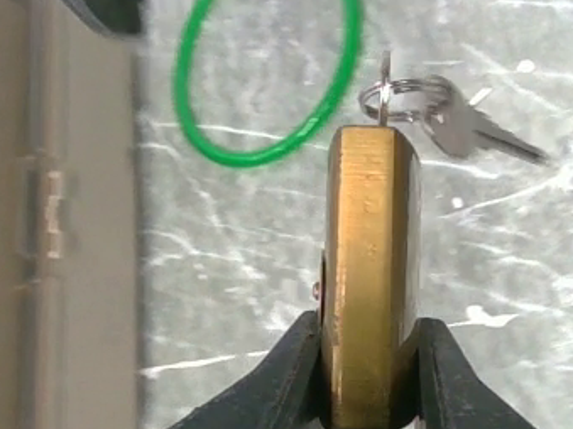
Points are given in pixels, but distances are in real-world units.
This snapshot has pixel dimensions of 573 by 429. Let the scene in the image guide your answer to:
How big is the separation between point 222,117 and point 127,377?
9.06 inches

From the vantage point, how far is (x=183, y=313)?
62.3 centimetres

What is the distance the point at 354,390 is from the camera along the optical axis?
0.336 ft

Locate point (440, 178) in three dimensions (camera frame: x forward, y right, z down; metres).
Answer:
(0.514, 0.111, -0.026)

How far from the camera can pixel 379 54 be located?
57.0 centimetres

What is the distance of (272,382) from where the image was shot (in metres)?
0.104

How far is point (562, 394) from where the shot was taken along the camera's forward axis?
43.2cm

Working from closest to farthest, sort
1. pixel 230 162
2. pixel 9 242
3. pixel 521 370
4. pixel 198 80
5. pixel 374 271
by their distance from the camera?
pixel 374 271 → pixel 521 370 → pixel 9 242 → pixel 230 162 → pixel 198 80

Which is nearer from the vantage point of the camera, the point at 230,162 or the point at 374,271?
the point at 374,271

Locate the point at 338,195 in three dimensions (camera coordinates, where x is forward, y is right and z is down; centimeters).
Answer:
(10.6, 0.8, -0.3)

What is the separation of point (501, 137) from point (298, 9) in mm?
228

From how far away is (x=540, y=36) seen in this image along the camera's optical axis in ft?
1.622

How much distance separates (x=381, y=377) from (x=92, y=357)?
0.517 meters

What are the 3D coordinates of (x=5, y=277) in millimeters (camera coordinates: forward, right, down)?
(554, -195, 46)

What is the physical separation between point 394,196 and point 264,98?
1.733ft

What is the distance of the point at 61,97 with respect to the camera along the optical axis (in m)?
0.617

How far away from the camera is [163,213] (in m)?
0.660

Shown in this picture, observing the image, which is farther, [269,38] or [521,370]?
[269,38]

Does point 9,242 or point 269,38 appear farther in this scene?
point 269,38

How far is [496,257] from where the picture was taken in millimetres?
477

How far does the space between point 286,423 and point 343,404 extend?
0.052 feet

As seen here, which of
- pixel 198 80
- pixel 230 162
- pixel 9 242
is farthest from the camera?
pixel 198 80

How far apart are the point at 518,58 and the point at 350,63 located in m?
0.134
